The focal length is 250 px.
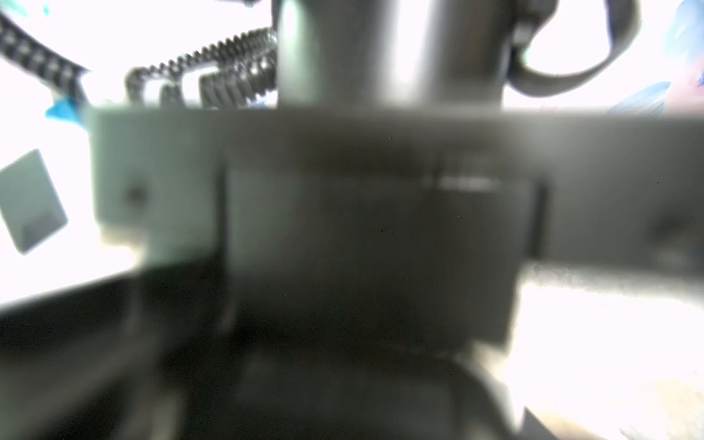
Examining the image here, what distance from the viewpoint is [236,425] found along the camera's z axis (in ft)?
0.123

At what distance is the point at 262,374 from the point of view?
42 millimetres

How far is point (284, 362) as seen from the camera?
44 millimetres

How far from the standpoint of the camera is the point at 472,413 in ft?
0.126

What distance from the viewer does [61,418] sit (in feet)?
0.101

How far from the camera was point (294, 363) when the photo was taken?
4.4 cm
